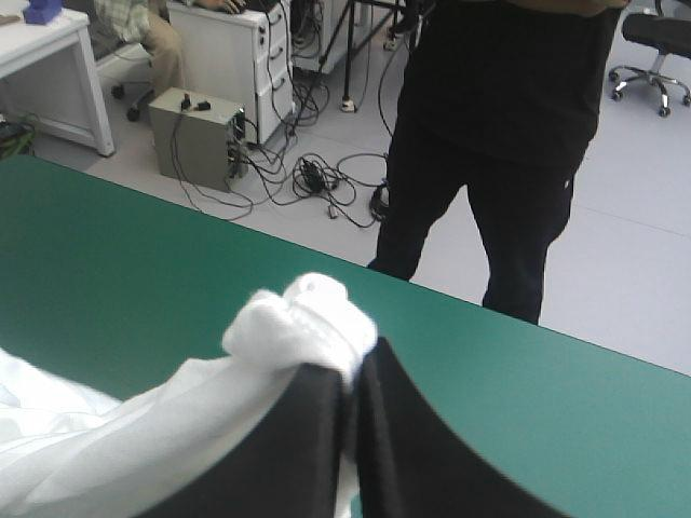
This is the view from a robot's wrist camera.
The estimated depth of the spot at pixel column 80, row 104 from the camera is two hundred thirty-nine centimetres.
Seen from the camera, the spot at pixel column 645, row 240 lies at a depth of two hundred twenty-six centimetres.
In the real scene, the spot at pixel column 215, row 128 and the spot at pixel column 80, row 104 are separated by sixty-nine centimetres, point to point.
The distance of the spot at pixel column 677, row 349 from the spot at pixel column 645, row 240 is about fifty-nine centimetres.
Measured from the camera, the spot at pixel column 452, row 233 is two hundred twenty-four centimetres away.
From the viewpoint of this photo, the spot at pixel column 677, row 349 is one hundred eighty-two centimetres away.
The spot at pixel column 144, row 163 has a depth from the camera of two hundred forty-eight centimetres.
